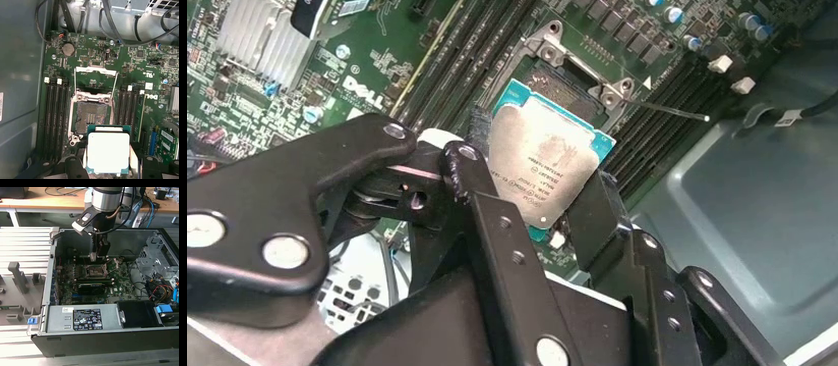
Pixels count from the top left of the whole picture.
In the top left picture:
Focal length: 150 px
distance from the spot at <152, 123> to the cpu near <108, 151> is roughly 5.9 inches
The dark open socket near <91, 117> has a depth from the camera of 10.1 inches.
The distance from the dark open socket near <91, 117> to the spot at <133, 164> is 5.5 inches.
